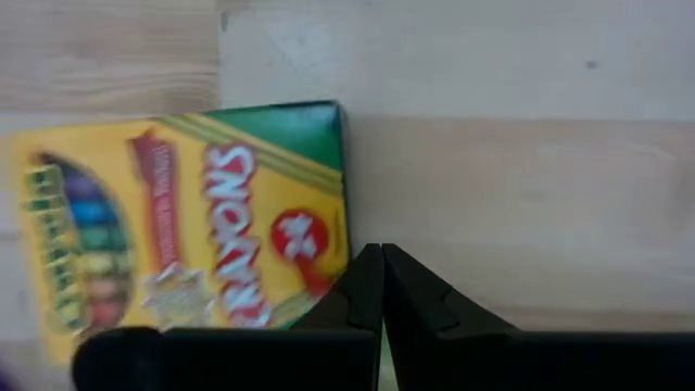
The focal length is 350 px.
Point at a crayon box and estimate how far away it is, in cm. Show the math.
Pixel: (186, 217)
Opposite edges: (28, 247), (347, 215)
Apparent size = √((347 - 28)² + (247 - 215)²) = 321 px
Real size ≈ 9.3 cm
Depth = focal length · real size / apparent size = 350 · 9.3 / 321 = 10.1 cm
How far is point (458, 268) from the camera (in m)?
0.125
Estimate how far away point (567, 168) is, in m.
0.118
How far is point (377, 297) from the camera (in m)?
0.070
